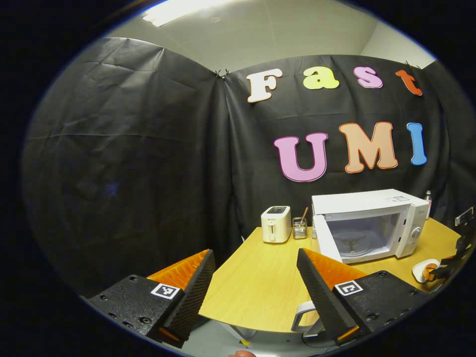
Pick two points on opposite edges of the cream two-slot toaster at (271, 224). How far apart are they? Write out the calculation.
Physical size ≈ 13.3 cm
Edge pixels: (261, 225), (290, 223)
Apparent size = √((290 - 261)² + (225 - 223)²) = 29 px
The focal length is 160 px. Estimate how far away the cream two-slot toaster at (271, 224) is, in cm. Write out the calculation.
Distance = focal length × physical size / apparent size = 160 × 13.3 / 29 = 73.4 cm
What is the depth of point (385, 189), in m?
0.666
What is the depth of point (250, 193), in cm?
98.7
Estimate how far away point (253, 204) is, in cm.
98.7
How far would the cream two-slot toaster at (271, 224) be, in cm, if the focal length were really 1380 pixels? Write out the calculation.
Distance = focal length × physical size / apparent size = 1380 × 13.3 / 29 = 632.9 cm
